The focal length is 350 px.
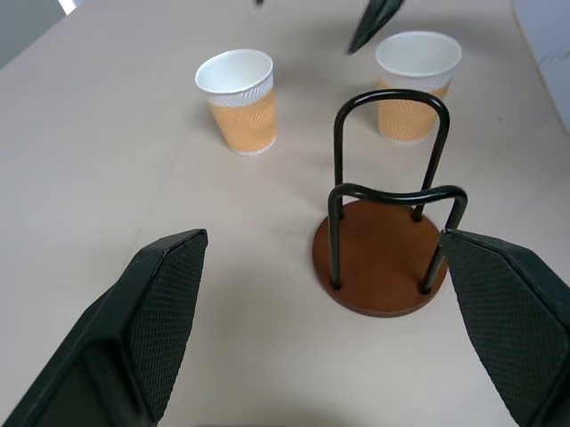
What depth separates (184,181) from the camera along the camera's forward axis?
1.200ft

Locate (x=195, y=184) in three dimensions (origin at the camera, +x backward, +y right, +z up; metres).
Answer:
(-0.361, -0.092, 0.031)

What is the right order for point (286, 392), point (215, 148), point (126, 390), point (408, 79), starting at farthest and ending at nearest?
point (215, 148) → point (408, 79) → point (286, 392) → point (126, 390)

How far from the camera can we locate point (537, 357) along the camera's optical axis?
0.064 meters

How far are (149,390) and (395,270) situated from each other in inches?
9.03

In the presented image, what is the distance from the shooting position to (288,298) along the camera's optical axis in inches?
10.76

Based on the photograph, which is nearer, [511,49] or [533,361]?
[533,361]

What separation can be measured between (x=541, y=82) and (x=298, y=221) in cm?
31.8

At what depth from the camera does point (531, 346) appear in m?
0.065

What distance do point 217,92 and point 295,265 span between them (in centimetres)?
16.7

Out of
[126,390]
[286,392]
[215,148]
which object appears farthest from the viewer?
[215,148]

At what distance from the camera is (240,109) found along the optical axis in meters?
0.324

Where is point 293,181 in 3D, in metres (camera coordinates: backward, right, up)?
(-0.346, 0.008, 0.032)

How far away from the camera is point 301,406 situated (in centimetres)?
22.7

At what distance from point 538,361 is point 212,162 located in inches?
13.69

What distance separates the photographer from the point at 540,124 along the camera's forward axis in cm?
34.8

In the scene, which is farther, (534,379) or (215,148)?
(215,148)

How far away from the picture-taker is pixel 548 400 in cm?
6.2

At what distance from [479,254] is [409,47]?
0.984 feet

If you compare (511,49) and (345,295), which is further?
(511,49)

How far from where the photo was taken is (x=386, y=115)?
0.337m

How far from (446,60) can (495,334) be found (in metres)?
0.300

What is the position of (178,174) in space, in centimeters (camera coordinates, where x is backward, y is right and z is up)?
(-37.2, -11.3, 4.3)
